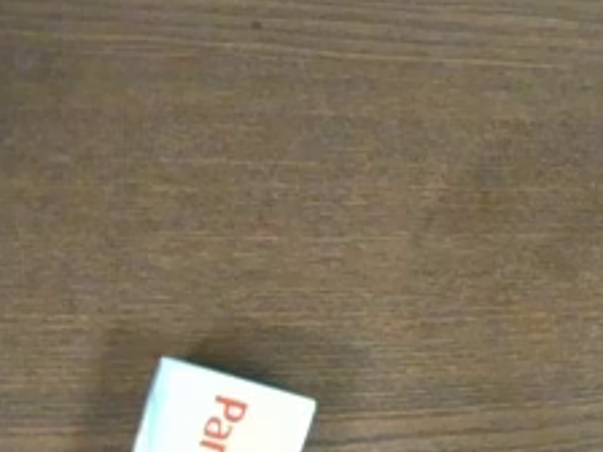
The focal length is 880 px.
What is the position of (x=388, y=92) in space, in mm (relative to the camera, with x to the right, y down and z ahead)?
(35, -52, 341)

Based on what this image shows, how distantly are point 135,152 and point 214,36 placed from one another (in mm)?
57

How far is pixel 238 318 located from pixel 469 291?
0.083 m

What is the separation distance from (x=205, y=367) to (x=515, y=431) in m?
0.109

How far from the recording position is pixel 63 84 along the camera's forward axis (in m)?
0.344

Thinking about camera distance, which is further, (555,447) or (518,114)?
(518,114)

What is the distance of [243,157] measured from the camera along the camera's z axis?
0.332 meters

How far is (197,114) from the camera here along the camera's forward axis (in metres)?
0.339

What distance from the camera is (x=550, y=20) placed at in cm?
35.2

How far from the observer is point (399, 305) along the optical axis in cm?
31.1

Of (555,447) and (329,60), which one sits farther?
(329,60)

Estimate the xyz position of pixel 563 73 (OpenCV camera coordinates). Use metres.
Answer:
(0.106, -0.061, 0.344)

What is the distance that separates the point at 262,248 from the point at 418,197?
0.199 feet

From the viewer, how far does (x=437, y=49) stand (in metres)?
0.348

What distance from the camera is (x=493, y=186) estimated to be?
0.327 meters

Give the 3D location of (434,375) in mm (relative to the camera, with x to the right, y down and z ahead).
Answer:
(47, 52, 302)

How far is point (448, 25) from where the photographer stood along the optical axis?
35.2cm

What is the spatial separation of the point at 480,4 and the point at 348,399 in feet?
0.560

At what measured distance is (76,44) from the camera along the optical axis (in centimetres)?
35.0

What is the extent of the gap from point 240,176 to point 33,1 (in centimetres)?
11.0
